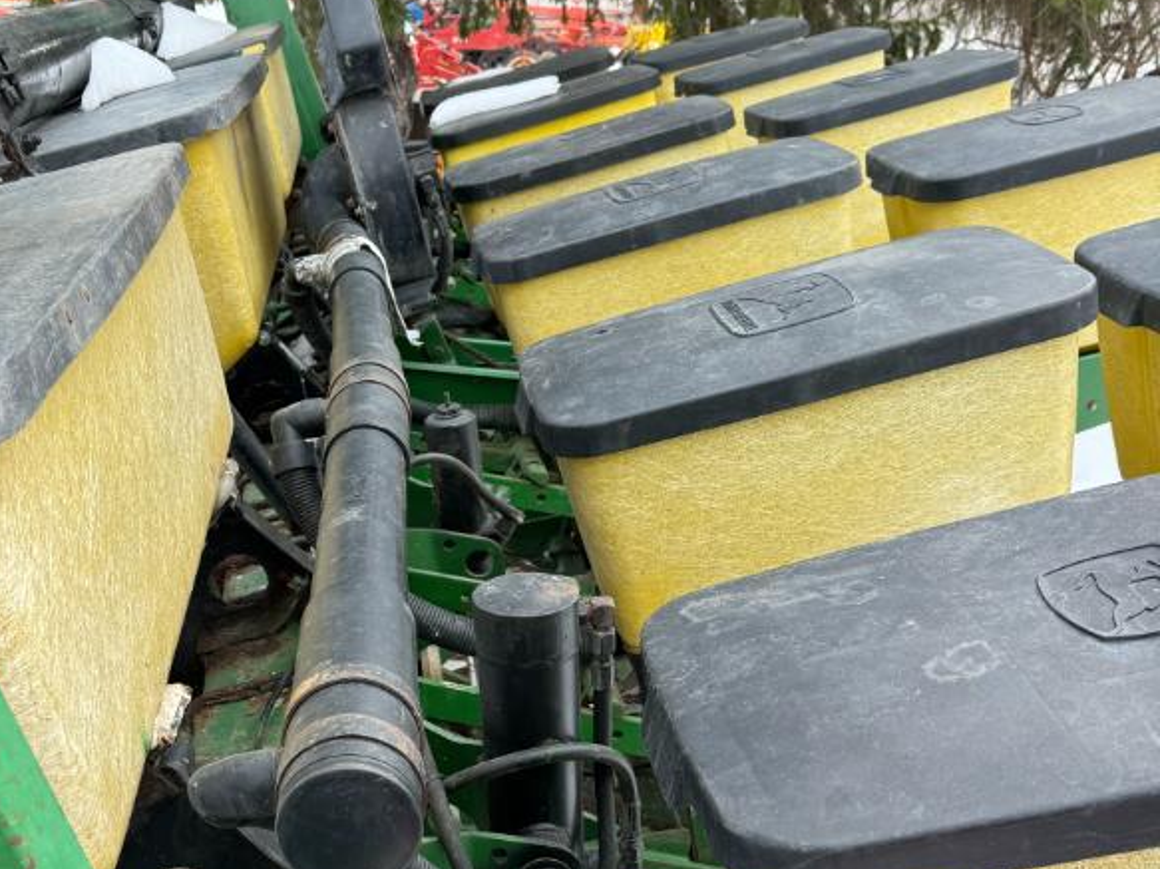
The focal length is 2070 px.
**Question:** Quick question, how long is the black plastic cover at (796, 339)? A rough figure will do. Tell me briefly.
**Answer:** Looks like 0.6m.

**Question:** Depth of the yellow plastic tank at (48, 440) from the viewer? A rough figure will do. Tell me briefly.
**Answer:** Estimated at 1.4m.

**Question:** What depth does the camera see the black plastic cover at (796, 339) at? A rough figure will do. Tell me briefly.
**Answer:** 2.0m, roughly.

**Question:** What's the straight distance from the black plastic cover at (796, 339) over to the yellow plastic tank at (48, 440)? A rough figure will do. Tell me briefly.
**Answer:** About 0.8m apart.

